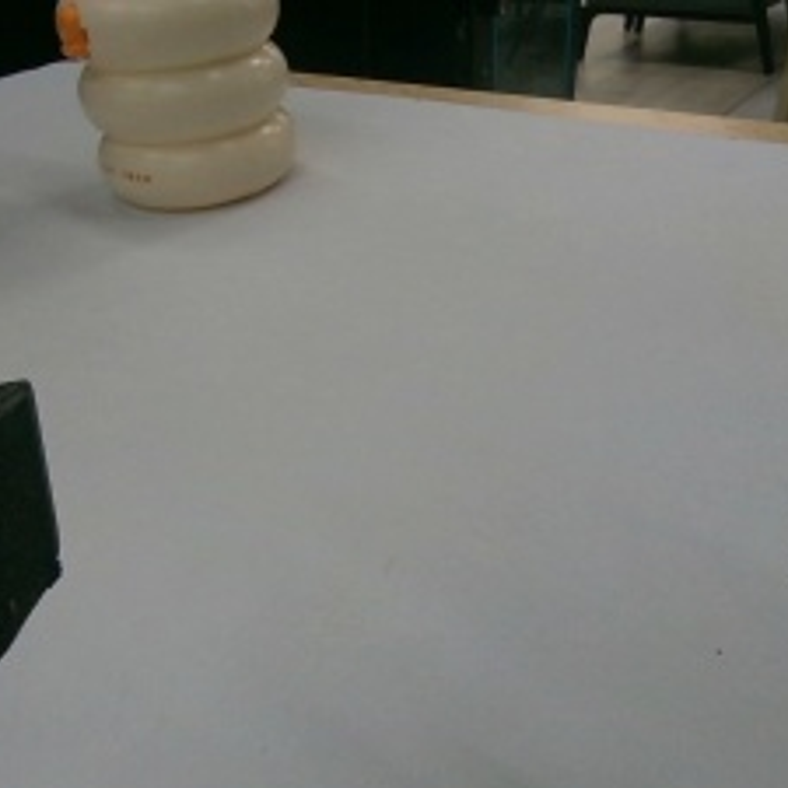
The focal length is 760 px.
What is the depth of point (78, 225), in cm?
37.3
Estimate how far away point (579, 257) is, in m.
0.302
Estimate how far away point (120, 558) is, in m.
0.192
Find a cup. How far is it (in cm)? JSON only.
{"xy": [183, 113], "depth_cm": 34.6}
